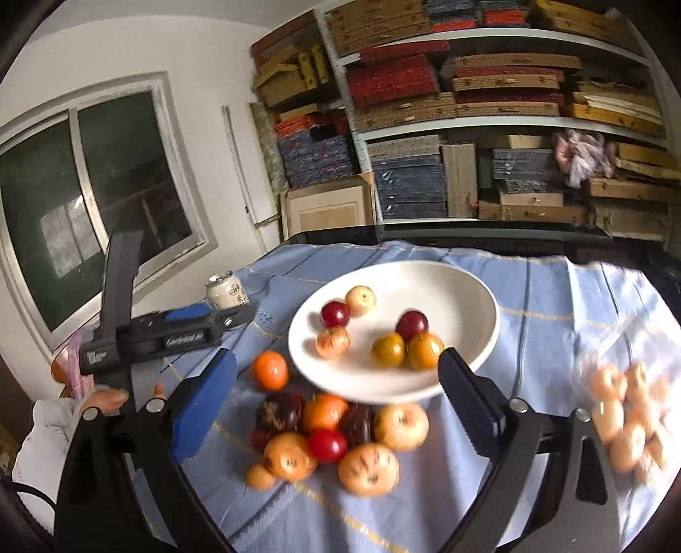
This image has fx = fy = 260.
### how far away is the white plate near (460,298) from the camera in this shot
322 mm

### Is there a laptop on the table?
No, there isn't.

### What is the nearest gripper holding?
It isn't holding anything; its jaws are open.

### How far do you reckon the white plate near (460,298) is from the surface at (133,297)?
1349 mm

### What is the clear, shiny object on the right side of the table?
It is a clear plastic bag with round tan items inside.

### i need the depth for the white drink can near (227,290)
394 mm

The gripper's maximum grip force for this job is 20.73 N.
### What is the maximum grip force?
20.73 N

